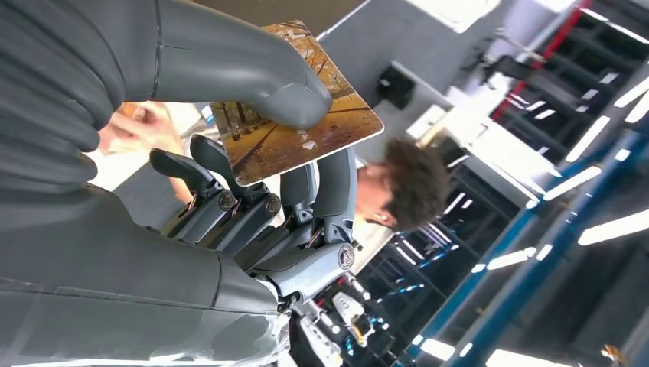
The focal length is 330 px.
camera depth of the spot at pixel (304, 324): 1.98 m
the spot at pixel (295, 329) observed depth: 1.95 m
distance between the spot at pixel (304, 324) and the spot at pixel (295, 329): 0.06 m
